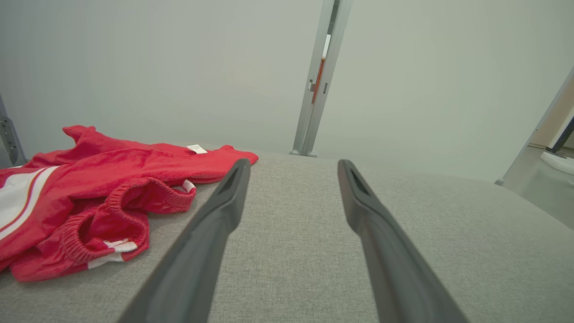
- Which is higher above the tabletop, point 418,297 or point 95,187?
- Point 418,297
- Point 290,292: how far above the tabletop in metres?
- 0.000 meters
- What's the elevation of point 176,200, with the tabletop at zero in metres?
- 0.031 meters
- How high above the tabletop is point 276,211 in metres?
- 0.000 meters
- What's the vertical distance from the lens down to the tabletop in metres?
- 0.226 meters
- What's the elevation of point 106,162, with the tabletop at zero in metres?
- 0.055 meters
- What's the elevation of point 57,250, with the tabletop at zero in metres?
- 0.027 meters
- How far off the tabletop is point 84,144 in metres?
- 0.073 meters
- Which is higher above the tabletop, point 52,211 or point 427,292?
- Point 427,292
